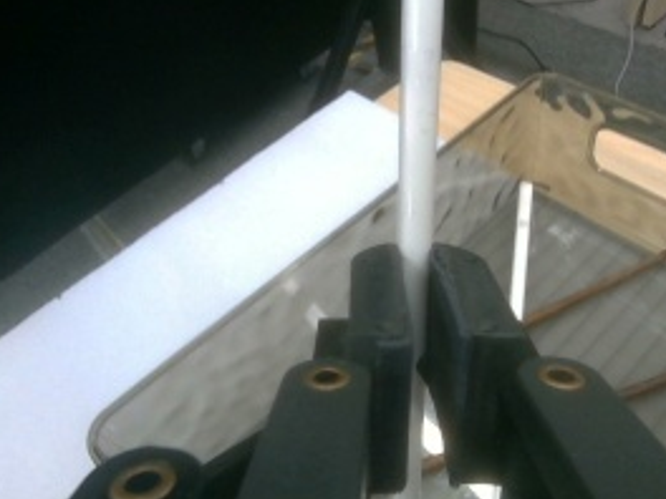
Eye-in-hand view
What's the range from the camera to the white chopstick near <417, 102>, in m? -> 0.092m
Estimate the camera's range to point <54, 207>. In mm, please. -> 1227mm
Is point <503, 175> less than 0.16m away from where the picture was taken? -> No
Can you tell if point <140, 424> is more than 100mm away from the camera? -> Yes
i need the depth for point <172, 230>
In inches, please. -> 14.4in
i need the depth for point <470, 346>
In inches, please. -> 2.9in
